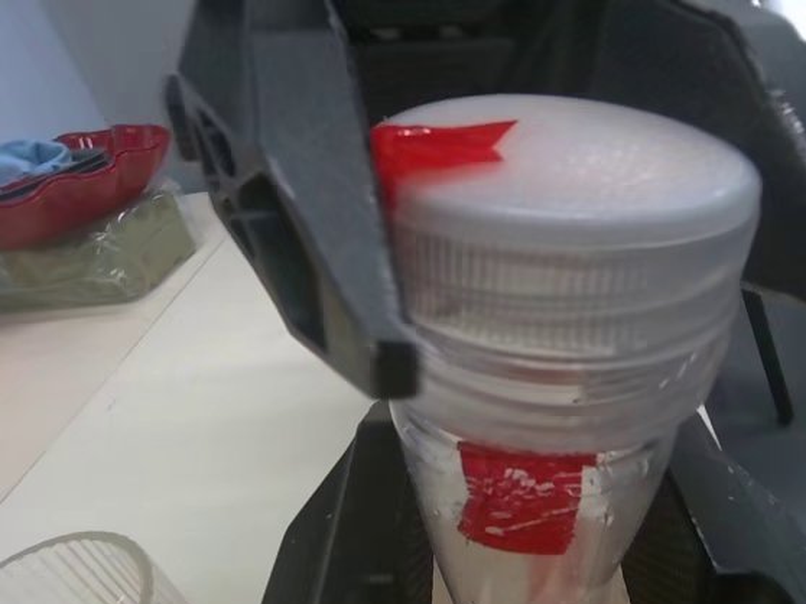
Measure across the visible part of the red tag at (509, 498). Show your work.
Physical size ≈ 1.1 cm
Edges: (468, 495), (577, 505)
Apparent size = √((577 - 468)² + (505 - 495)²) = 109 px
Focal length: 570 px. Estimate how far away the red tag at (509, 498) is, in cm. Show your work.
Distance = focal length · physical size / apparent size = 570 · 1.1 / 109 = 5.8 cm
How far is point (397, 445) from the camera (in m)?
0.066
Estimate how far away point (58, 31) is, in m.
0.802
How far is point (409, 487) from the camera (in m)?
0.062
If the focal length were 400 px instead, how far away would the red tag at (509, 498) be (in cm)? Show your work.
Distance = focal length · physical size / apparent size = 400 · 1.1 / 109 = 4.0 cm
